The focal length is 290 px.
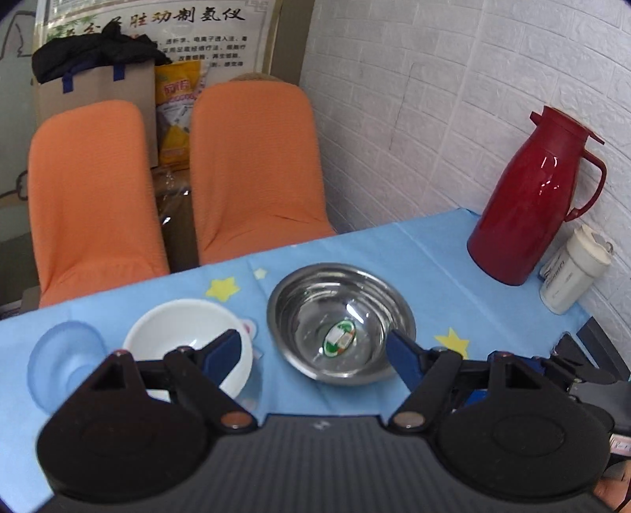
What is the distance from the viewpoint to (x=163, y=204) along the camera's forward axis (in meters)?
0.83

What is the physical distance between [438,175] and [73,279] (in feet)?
3.13

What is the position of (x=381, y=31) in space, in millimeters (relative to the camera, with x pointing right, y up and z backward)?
(158, 656, -633)

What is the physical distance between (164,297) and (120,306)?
0.06 m

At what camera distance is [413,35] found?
555 millimetres

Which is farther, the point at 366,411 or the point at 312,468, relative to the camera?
the point at 366,411

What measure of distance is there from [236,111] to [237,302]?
1.842 ft

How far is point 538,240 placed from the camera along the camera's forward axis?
0.38 m

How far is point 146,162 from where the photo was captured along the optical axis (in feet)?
1.83

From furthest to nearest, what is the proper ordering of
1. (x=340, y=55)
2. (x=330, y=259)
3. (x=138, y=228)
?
(x=340, y=55), (x=138, y=228), (x=330, y=259)

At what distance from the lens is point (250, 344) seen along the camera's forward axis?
233mm

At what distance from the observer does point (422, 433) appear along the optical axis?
0.184ft

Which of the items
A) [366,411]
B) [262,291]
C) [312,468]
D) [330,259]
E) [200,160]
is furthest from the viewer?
[200,160]

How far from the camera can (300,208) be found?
857 mm

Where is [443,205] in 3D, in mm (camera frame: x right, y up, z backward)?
(281, 136, -655)

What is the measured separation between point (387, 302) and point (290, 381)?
130 mm

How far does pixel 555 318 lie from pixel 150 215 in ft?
2.82

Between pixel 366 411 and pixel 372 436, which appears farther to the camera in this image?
pixel 366 411

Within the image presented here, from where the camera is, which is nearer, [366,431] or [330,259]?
[366,431]

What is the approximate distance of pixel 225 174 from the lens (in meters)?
0.70

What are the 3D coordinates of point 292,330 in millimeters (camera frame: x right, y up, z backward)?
(-32, -65, -278)

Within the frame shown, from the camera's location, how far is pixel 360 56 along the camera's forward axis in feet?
2.42

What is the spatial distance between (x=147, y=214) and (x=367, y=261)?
51.9 cm
